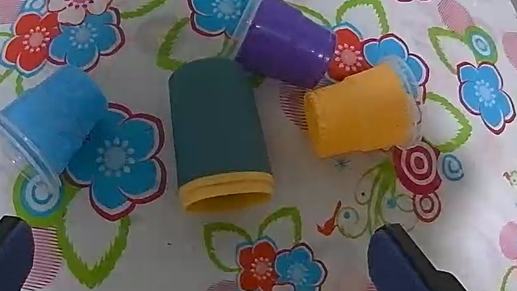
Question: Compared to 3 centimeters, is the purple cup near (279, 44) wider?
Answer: Yes

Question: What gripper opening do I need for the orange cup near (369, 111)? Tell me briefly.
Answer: Probably around 6.0 centimeters.

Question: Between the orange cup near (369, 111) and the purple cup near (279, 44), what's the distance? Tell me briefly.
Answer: approx 8.6 centimeters

